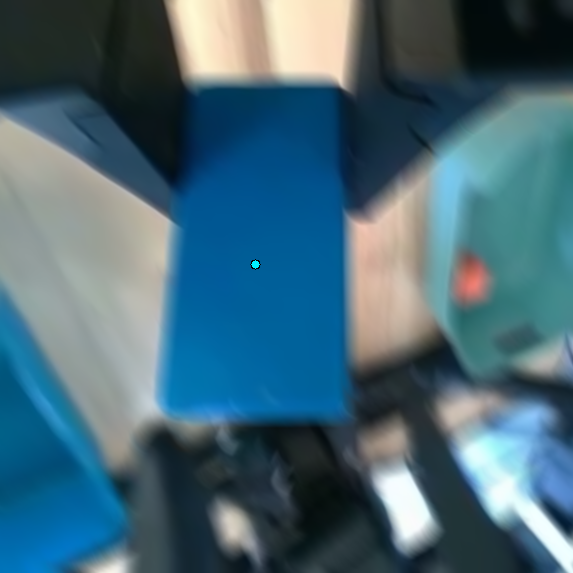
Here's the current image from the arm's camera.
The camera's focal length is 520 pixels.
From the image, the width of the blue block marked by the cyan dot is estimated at 1.1 in.
